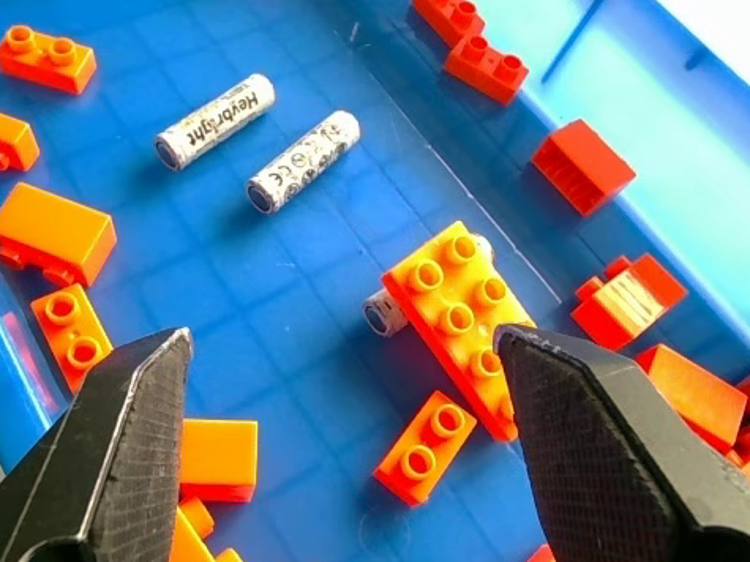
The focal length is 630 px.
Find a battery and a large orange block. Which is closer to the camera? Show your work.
Battery: pixel (247, 101), depth: about 22.2 cm
Large orange block: pixel (447, 288), depth: about 18.5 cm
Depths: 18.5 < 22.2
Answer: large orange block
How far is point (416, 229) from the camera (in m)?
0.220
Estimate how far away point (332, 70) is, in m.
0.248
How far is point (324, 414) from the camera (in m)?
0.185
